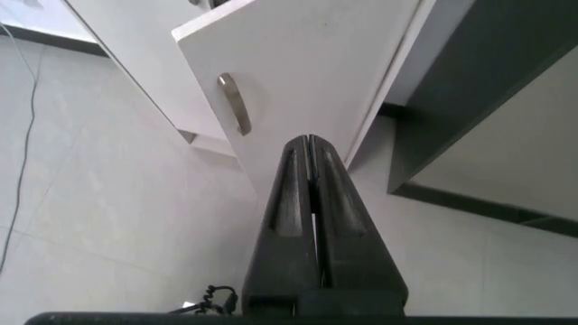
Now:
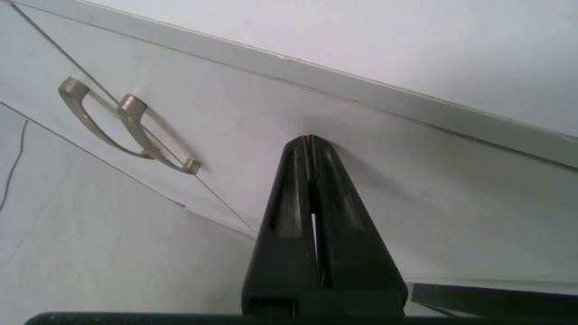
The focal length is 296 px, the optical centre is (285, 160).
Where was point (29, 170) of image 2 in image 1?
[46, 128]
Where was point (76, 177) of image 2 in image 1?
[91, 129]
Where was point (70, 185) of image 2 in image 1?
[87, 136]
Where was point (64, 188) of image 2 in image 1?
[81, 139]
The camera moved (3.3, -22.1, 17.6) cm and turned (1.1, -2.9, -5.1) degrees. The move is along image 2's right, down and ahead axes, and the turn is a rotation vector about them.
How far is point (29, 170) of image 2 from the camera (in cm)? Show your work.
Same point in image 1: (46, 128)
Lens distortion: small
Corrected for the turn = (46, 128) rotated by (-1.1, 2.9, 5.1) degrees = (74, 115)
Shift in y = 115 - 170 = -55 px
Pixels from centre = 115 - 160 = -45 px
Depth = (focal length * move down - pixels from centre * move ahead) / shift = (296 * (-22.1) - (-45) * 17.6) / (-55) = (-6541.6 - (-792)) / (-55) = -5749.6 / (-55) = 104.5 cm
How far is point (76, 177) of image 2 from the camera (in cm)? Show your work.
Same point in image 1: (91, 129)
Lens distortion: small
Corrected for the turn = (91, 129) rotated by (-1.1, 2.9, 5.1) degrees = (115, 120)
Shift in y = 120 - 177 = -57 px
Pixels from centre = 120 - 160 = -40 px
Depth = (focal length * move down - pixels from centre * move ahead) / shift = (296 * (-22.1) - (-40) * 17.6) / (-57) = (-6541.6 - (-704)) / (-57) = -5837.6 / (-57) = 102.4 cm
